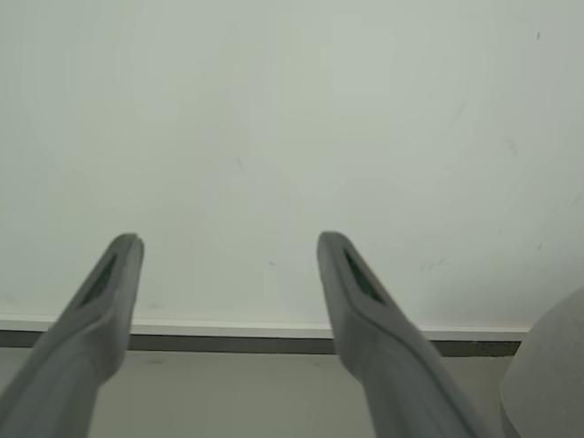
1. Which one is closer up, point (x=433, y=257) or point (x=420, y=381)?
Point (x=420, y=381), I think.
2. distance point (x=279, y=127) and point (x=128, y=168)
The distance is about 23.2cm.
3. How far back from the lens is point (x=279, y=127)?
The camera is 64.0cm from point (x=279, y=127).
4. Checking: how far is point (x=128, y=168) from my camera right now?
The depth is 61.6cm.
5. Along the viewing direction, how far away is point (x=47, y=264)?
It's 65.5cm away.
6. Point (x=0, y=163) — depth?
Maybe 57.0cm.
